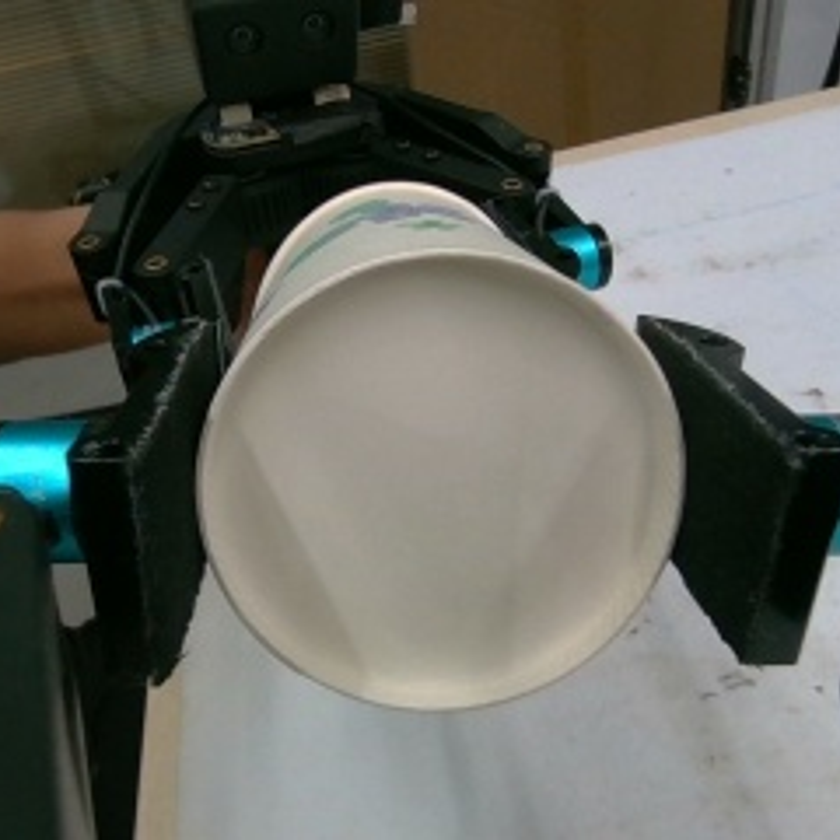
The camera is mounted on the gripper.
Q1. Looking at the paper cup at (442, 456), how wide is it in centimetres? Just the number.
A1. 5.3

